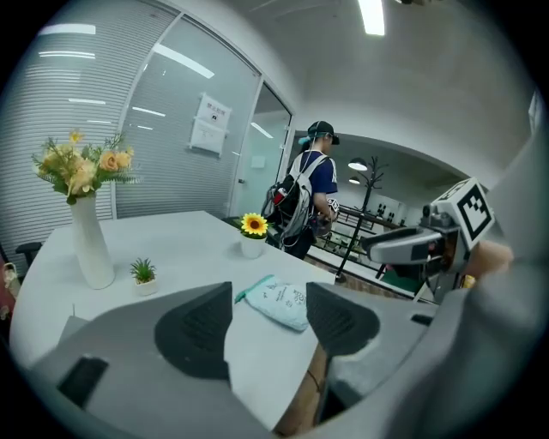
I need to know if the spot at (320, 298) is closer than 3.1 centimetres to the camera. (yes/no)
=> No
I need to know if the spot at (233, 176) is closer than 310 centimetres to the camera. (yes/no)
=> Yes
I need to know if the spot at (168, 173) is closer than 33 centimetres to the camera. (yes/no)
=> No
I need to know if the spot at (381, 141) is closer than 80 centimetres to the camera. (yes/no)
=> No
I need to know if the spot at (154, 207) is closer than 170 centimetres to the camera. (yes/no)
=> Yes
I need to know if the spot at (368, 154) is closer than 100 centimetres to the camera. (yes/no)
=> No
